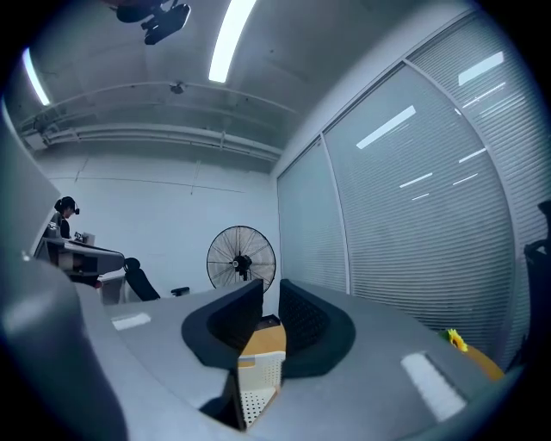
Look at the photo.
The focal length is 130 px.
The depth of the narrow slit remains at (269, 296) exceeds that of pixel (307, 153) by 0.25 meters.
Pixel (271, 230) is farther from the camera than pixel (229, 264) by 0.78 meters.
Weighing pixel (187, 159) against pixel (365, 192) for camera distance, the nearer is pixel (365, 192).
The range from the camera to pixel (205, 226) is 1.68 meters.
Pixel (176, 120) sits 1.59 meters from the camera.
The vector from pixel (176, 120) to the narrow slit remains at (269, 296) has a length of 3.20 meters.
